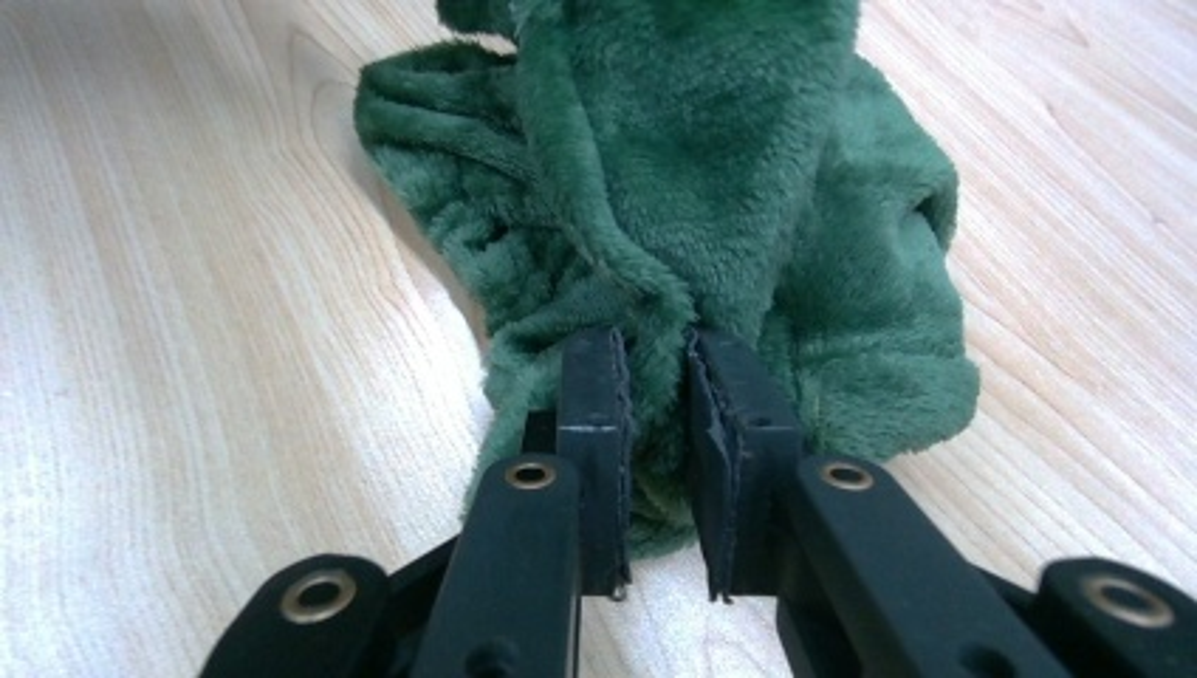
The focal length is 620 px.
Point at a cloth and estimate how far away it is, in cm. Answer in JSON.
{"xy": [662, 173], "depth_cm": 10.0}
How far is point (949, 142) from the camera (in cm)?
21.8
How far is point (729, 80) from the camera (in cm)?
9.5
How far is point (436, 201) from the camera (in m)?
0.17
